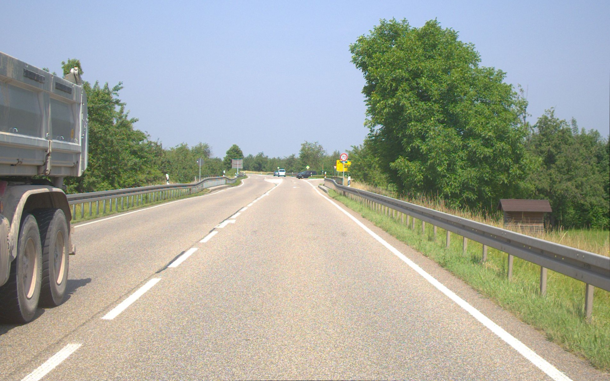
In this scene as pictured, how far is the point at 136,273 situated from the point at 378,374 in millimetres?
8098

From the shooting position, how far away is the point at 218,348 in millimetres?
9197

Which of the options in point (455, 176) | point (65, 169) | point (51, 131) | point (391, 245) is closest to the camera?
point (51, 131)

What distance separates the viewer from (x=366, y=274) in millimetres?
15913

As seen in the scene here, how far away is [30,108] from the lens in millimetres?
10227

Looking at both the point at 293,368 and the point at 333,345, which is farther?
the point at 333,345

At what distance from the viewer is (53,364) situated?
27.4 feet

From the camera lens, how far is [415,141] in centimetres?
5384

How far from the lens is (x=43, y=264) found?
1083 centimetres

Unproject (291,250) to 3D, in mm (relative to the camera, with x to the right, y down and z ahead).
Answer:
(-216, 1188, 20241)

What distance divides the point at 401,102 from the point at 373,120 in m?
1.64

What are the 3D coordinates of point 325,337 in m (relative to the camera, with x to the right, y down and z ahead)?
(0.20, 1.36, 9.89)

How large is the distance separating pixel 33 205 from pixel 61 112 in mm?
1141

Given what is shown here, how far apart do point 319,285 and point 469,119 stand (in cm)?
4114

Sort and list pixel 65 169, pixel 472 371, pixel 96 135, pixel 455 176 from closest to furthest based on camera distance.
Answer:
pixel 472 371 → pixel 65 169 → pixel 96 135 → pixel 455 176

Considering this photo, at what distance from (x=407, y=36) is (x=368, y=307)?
45805 millimetres

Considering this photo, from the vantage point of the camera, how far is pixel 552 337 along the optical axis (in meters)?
10.2

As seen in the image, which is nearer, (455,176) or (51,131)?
(51,131)

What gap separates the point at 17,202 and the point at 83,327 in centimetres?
172

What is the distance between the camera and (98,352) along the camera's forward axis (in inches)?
354

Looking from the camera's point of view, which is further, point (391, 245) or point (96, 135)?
point (391, 245)

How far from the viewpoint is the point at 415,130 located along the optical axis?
177ft

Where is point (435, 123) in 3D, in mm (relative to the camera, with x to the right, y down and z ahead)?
(6497, -3098, 53540)
